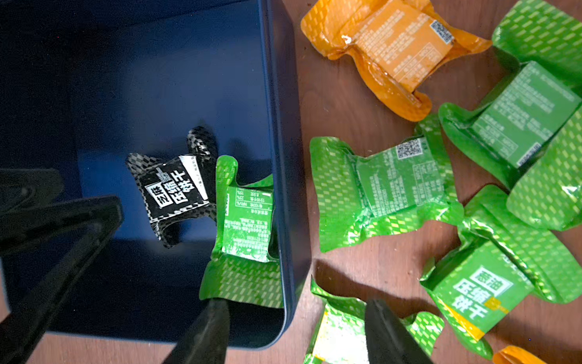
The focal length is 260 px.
the point at (374, 165) or the point at (118, 352) in front	The point at (374, 165).
the point at (548, 350) or the point at (447, 36) in front	The point at (447, 36).
the point at (79, 124) or the point at (431, 189) in front	The point at (431, 189).
camera range to the point at (61, 61)	20.8 centimetres.
